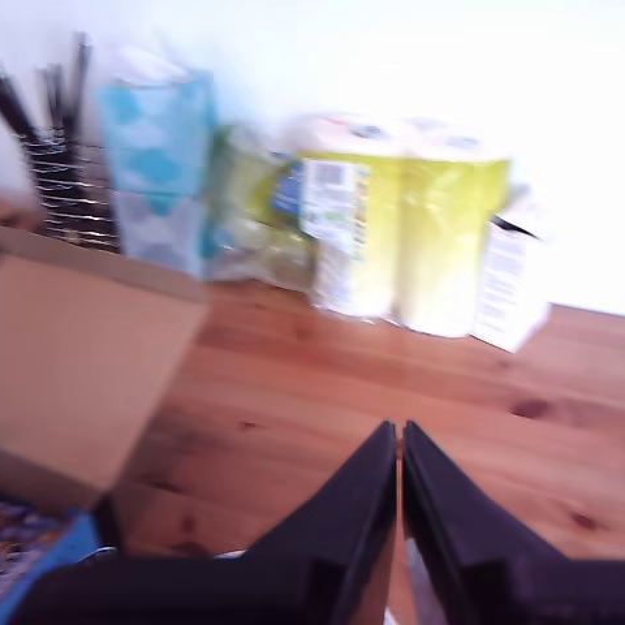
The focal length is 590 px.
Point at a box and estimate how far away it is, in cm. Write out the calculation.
Location: (81, 335)
Edge pixels: (25, 499), (91, 250)
Span in pixels = √((91 - 25)² + (499 - 250)²) = 258 px
Physical span ≈ 18.3 cm
Depth = focal length × physical span / span in pixels = 590 × 18.3 / 258 = 41.8 cm
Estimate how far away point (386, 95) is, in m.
0.669
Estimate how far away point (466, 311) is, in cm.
68.1
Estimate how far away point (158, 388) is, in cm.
40.2
